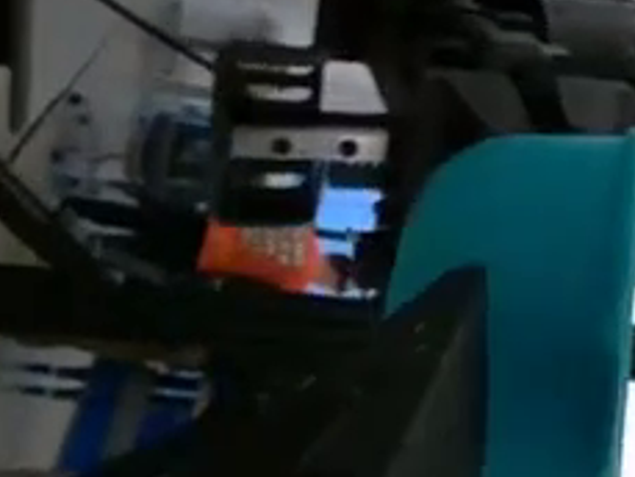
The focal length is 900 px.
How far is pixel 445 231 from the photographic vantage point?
114 mm

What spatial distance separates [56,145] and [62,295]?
12.931ft

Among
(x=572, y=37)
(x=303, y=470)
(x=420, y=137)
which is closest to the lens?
(x=303, y=470)

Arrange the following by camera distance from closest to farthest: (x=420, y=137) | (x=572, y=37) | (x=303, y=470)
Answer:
(x=303, y=470), (x=420, y=137), (x=572, y=37)

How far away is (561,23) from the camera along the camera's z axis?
1.110ft

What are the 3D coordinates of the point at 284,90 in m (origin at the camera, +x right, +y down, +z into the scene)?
(-0.009, -0.045, 0.276)

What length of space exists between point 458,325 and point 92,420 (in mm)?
4154

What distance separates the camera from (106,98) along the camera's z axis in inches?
192.32

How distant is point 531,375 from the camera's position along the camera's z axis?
108mm

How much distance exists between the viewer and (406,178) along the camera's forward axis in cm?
26.9

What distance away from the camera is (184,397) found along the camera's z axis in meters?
4.245

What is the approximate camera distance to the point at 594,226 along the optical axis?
0.351ft

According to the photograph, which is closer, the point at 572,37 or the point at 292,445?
the point at 292,445

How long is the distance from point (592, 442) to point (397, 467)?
0.049 meters

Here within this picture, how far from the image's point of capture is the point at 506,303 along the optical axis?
109 mm

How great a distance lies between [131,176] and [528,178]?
15.474 ft

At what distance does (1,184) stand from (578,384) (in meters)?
0.513

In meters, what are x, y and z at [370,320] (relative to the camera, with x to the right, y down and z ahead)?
(0.038, 0.054, 0.619)

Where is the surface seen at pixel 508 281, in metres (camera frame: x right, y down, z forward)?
(0.024, 0.005, 0.109)

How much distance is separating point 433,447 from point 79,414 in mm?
4297

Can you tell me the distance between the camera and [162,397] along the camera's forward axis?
4221mm

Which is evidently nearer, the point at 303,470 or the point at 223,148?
the point at 303,470
